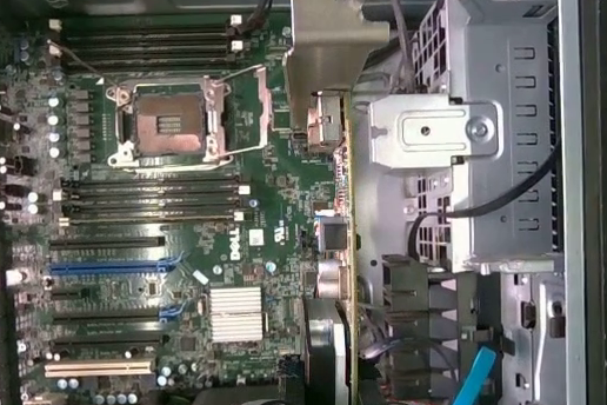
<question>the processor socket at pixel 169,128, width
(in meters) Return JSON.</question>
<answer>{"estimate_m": 0.054}</answer>
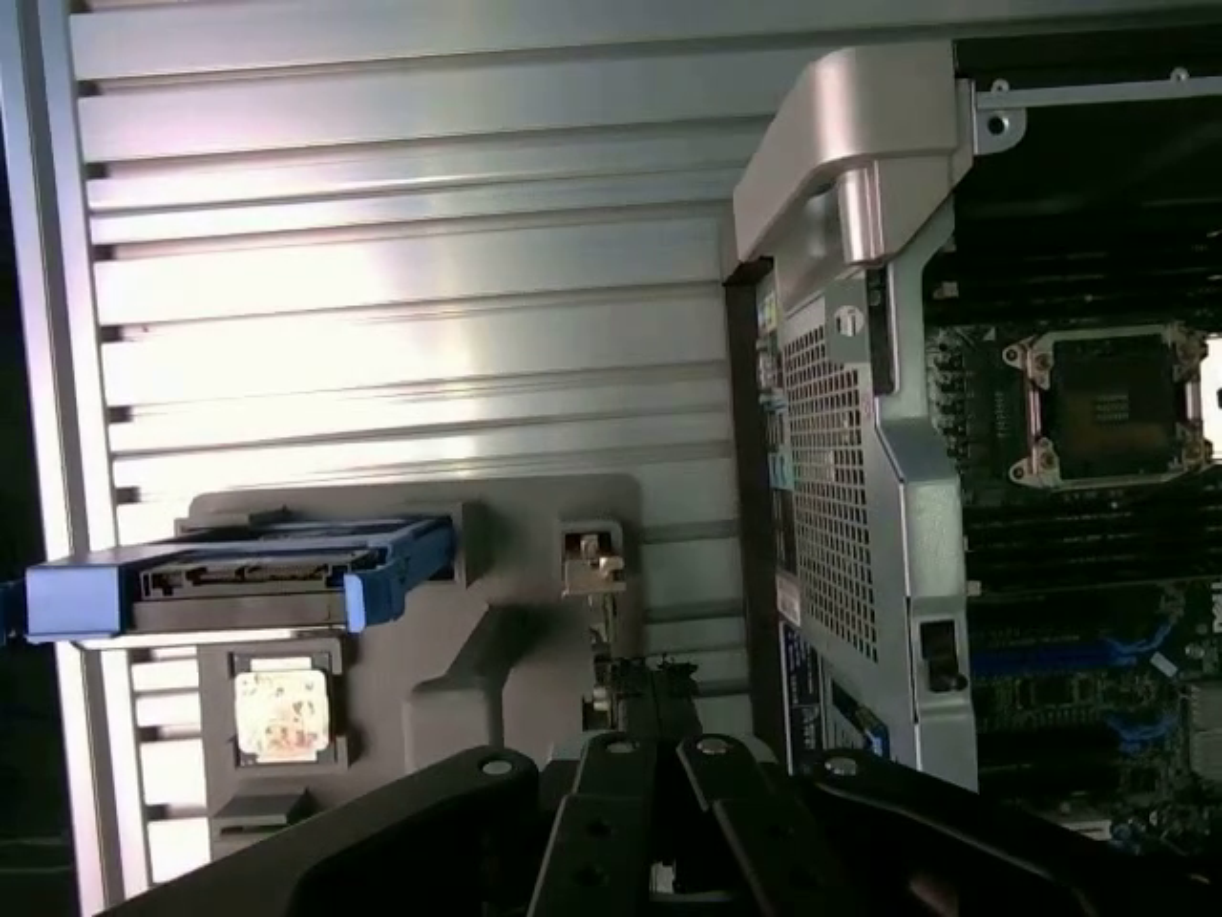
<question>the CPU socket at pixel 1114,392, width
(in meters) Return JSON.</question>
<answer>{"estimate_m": 0.082}</answer>
